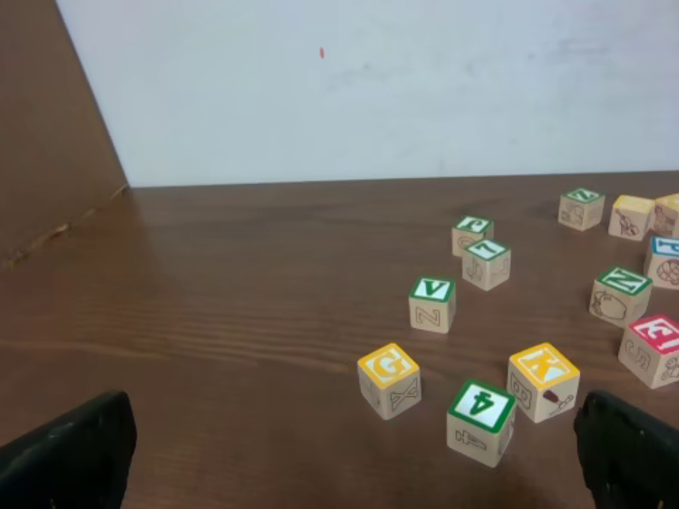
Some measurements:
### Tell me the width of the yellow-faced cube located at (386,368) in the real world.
38 mm.

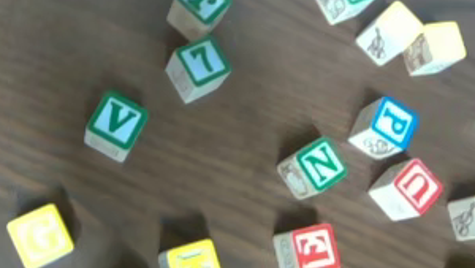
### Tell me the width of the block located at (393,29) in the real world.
29 mm.

